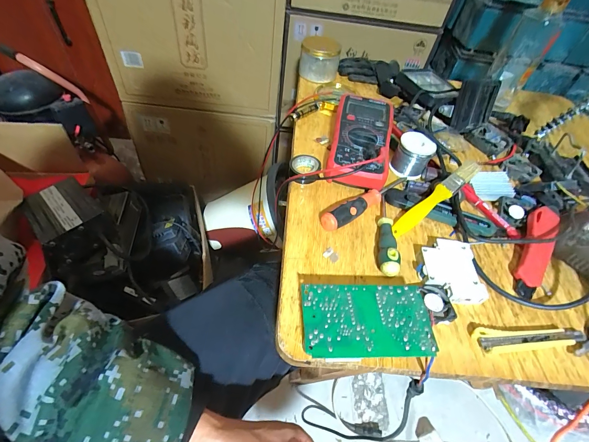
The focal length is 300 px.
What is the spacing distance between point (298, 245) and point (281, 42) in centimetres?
61.2

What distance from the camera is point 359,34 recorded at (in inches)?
26.97

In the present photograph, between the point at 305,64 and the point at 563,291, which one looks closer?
the point at 563,291

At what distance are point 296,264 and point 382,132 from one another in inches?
9.92

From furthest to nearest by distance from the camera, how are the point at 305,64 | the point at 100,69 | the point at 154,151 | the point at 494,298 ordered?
the point at 100,69 → the point at 154,151 → the point at 305,64 → the point at 494,298

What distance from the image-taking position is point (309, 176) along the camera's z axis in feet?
1.336

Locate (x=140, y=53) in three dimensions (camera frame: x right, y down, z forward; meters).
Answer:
(-0.321, -0.349, 0.622)

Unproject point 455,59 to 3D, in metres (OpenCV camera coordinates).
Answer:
(0.380, -0.382, 0.704)

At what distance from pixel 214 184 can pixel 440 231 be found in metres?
0.703

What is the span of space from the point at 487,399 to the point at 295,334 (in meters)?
0.768

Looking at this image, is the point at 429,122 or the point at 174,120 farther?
the point at 174,120

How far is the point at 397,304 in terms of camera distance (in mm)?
298

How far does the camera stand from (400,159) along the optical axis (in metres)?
0.458

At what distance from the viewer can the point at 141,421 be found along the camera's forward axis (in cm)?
25.0

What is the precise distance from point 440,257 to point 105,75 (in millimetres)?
1195

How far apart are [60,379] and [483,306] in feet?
1.377

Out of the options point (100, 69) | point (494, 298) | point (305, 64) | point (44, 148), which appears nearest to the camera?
point (494, 298)

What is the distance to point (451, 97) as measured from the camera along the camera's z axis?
55.4 cm

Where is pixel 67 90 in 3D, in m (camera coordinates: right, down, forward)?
(-0.612, -0.352, 0.806)

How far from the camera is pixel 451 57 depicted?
2.361 feet

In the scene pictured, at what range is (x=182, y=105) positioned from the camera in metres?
0.713

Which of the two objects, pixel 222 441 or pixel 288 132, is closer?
pixel 222 441

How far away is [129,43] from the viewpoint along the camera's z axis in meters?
0.604
